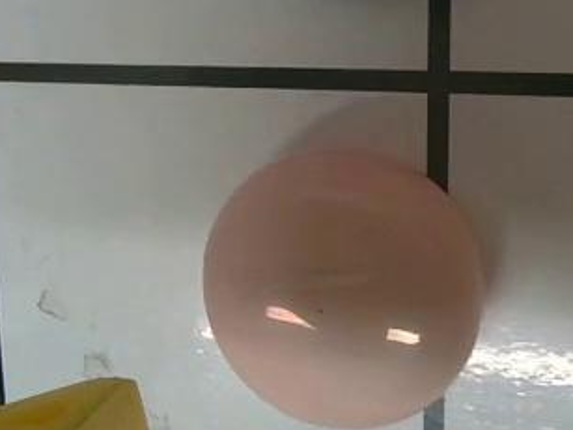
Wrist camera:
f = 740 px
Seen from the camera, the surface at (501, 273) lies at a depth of 5.1 in.
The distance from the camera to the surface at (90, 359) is 6.7 in.
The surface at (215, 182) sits 5.8 in from the camera.
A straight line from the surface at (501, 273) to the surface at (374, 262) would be 1.0 in long.
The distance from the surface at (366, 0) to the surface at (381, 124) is 0.9 in.
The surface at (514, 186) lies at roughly 4.9 in from the camera.
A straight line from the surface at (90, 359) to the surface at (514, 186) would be 3.9 in long.
